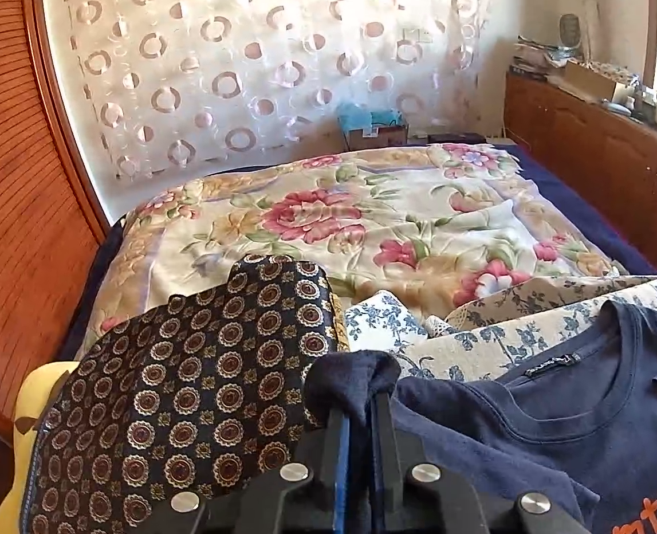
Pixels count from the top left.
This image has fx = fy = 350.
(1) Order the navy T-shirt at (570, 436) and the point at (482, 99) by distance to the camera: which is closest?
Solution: the navy T-shirt at (570, 436)
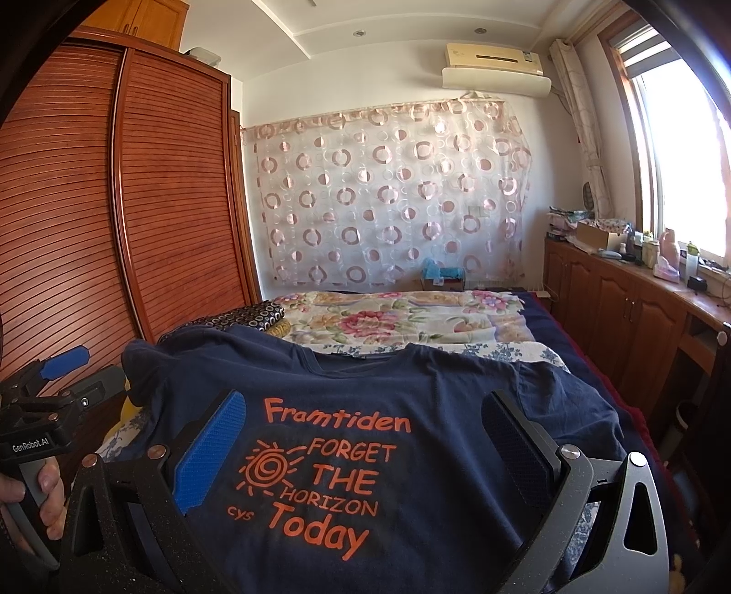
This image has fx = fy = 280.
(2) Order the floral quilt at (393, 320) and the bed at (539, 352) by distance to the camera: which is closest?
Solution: the bed
